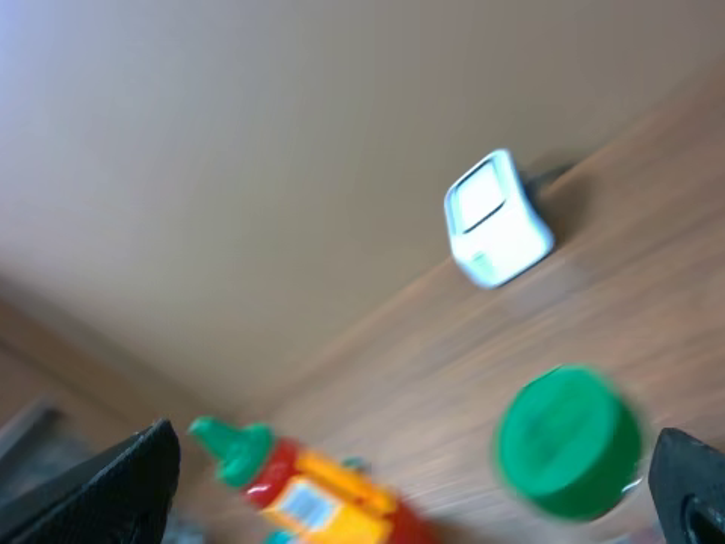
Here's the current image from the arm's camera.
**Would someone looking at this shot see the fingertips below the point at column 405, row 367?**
Yes.

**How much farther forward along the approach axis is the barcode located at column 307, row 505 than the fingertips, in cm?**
14.0 centimetres.

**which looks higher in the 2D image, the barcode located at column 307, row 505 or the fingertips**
The fingertips.

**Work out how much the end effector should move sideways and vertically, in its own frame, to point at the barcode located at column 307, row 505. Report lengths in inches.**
Left 2.6 inches, down 7.2 inches.

